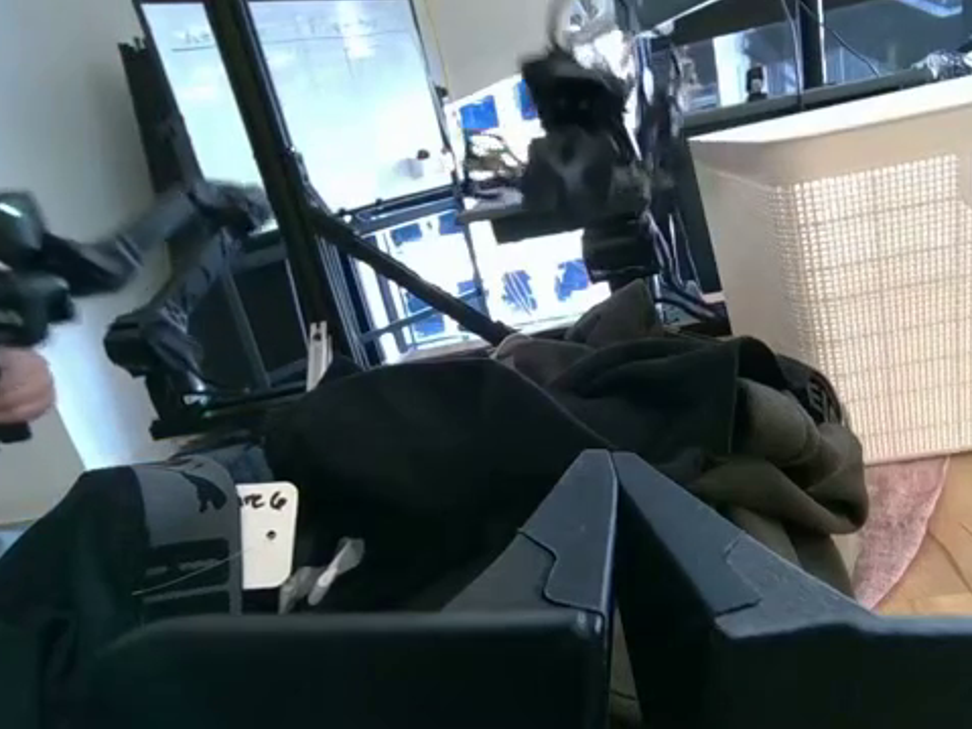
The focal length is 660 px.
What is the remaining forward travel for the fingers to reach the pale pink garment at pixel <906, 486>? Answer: About 25.8 cm, forward only.
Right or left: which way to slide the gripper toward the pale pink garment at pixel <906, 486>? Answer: Going by the photo, right.
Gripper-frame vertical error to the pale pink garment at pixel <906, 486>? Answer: The gripper should go 15.6 cm down.
